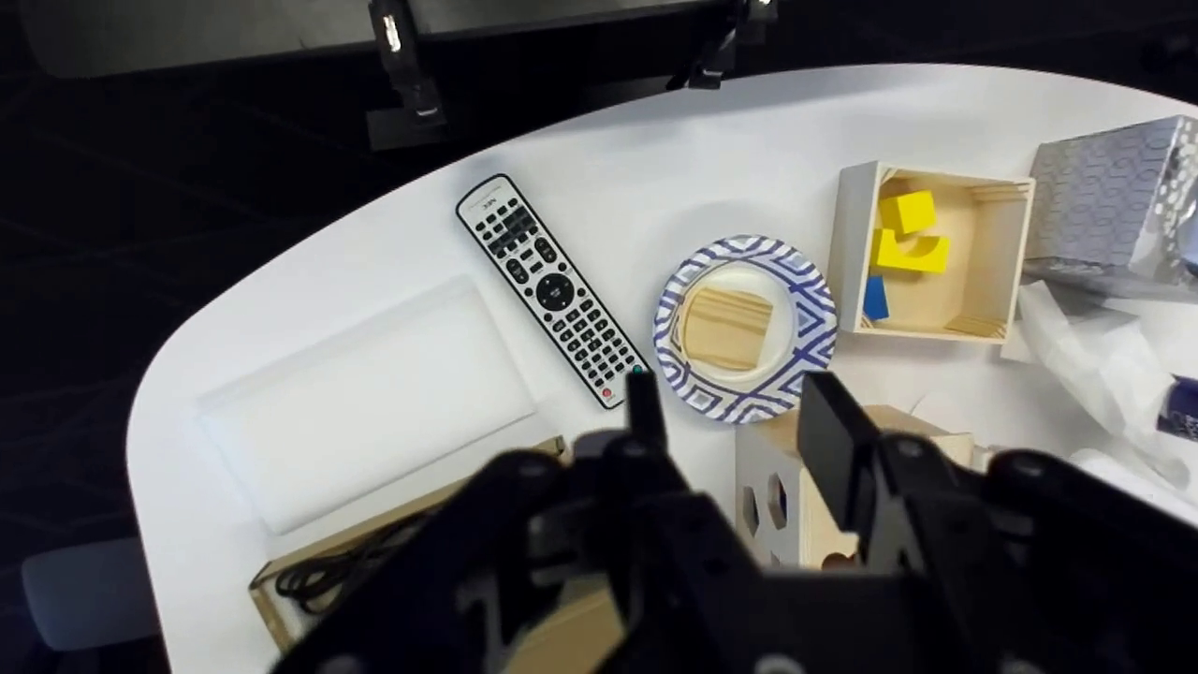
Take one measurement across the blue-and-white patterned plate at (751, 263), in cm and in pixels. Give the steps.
Actual size ≈ 15.0 cm
Edges: (684, 400), (803, 256)
Size in pixels = √((803 − 684)² + (400 − 256)²) = 187 px
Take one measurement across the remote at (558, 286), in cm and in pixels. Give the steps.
Actual size ≈ 4.9 cm
Edges: (529, 309), (578, 272)
Size in pixels = √((578 − 529)² + (309 − 272)²) = 61 px
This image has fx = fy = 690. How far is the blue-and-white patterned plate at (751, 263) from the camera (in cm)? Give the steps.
Depth = focal length × actual size / size in pixels = 690 × 15.0 / 187 = 55.3 cm
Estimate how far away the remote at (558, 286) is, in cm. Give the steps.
Depth = focal length × actual size / size in pixels = 690 × 4.9 / 61 = 55.4 cm
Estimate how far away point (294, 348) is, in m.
0.543
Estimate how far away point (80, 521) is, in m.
1.260
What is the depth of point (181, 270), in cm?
119.7
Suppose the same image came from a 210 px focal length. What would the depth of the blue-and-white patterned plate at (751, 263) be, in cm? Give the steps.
Depth = focal length × actual size / size in pixels = 210 × 15.0 / 187 = 16.8 cm
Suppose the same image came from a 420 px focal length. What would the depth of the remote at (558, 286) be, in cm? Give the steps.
Depth = focal length × actual size / size in pixels = 420 × 4.9 / 61 = 33.7 cm
